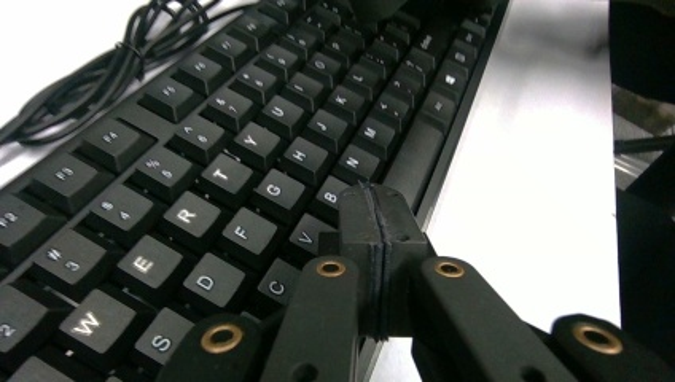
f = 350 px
line length the spot at (x=201, y=132) to the long space bar at (x=409, y=159) - 3 inches
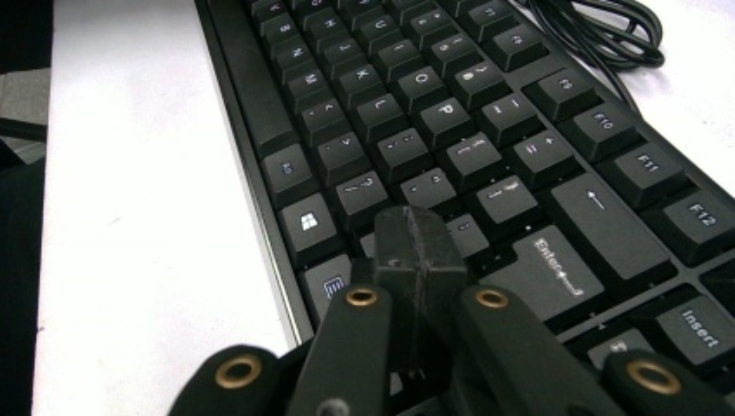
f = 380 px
line length the spot at (x=236, y=198) to the keyboard at (x=416, y=96) - 3 inches
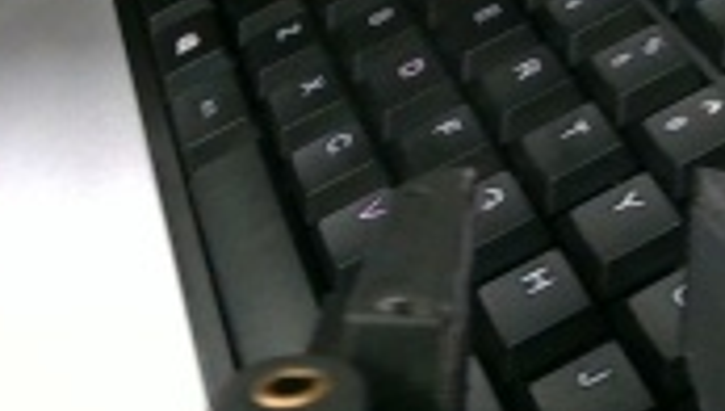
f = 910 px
line length the spot at (x=328, y=77) to the spot at (x=660, y=39) - 3 inches
